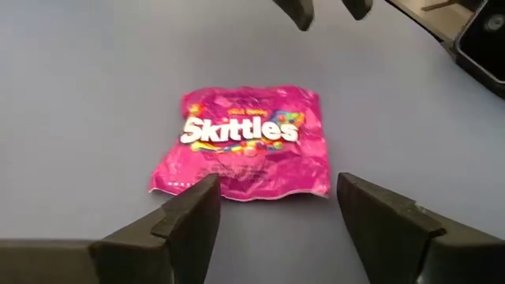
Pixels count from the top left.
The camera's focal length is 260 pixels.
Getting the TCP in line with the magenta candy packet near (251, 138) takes 0.012 meters to the left and 0.016 meters up.
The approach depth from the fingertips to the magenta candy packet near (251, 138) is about 0.019 meters.
